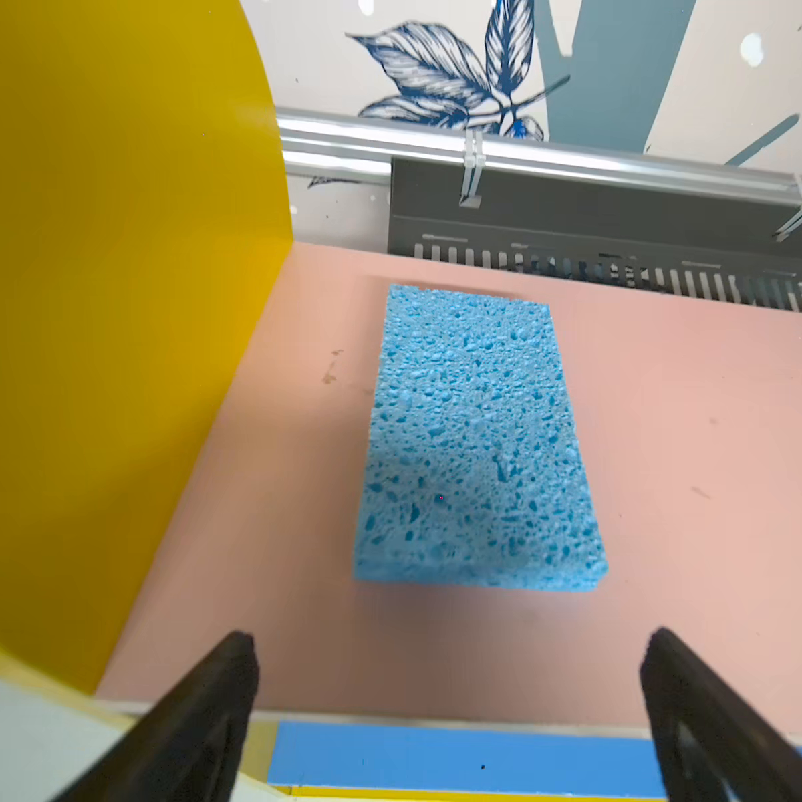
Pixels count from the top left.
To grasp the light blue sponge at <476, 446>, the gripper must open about 0.07 meters.
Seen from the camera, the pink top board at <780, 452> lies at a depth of 0.20 meters.
